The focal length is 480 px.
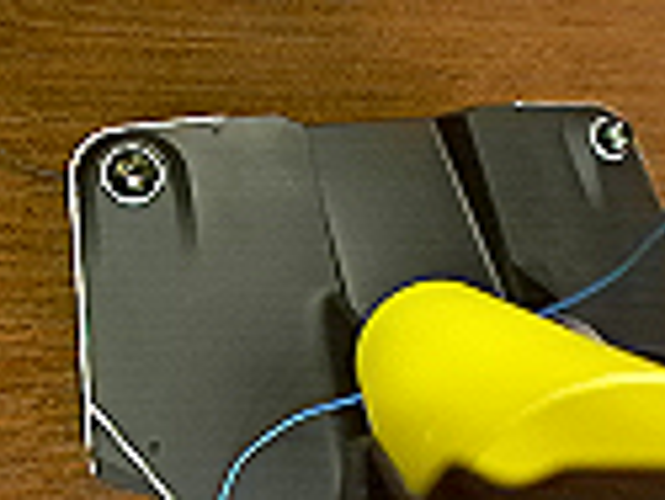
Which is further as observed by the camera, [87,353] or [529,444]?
[87,353]

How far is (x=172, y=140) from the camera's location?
441 millimetres

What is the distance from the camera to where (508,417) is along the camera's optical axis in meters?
0.14

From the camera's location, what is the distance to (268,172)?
46.0 cm

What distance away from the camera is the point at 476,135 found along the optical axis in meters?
0.56

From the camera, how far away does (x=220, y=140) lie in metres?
0.46

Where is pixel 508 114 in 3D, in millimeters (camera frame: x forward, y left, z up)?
(574, -202, 157)

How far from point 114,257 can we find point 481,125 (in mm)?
416

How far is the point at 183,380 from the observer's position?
1.273 feet

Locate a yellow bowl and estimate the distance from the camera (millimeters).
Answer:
(518, 385), 148 millimeters

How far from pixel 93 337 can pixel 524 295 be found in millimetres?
415

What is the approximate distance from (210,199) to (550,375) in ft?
1.14

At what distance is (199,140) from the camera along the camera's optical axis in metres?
0.45

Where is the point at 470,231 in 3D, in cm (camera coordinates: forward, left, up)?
(54.5, -15.2, 2.1)

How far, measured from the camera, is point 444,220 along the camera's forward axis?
54.2cm

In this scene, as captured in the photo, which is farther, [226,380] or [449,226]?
[449,226]

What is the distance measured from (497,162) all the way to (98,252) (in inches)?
16.67
